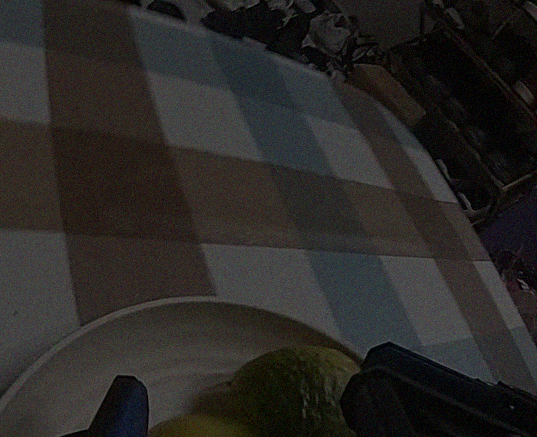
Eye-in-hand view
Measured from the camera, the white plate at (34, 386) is 12.6 centimetres away.
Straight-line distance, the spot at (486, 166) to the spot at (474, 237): 118.2 centimetres.
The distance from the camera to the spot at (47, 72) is 25.4 centimetres.
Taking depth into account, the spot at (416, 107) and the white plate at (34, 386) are 167.6 centimetres apart.
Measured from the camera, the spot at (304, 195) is 31.9 centimetres away.
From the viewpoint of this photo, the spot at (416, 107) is 165.0 centimetres away.
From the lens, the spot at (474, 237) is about 44.7 centimetres away.
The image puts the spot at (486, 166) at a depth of 150.5 centimetres.
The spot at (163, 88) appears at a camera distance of 30.6 centimetres.
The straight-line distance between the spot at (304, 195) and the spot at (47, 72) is 16.9 centimetres.
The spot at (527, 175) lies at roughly 145.8 centimetres from the camera.
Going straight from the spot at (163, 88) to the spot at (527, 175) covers 144.5 centimetres.
